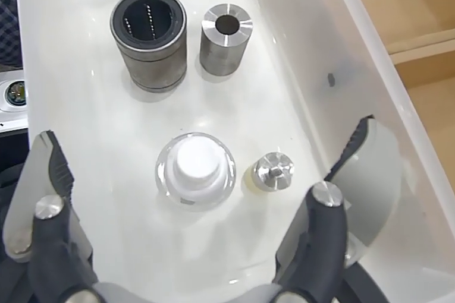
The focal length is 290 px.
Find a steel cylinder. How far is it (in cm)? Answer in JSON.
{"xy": [226, 38], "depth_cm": 21.0}
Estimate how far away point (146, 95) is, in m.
0.25
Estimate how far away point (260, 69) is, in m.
0.26
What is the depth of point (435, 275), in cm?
13.8
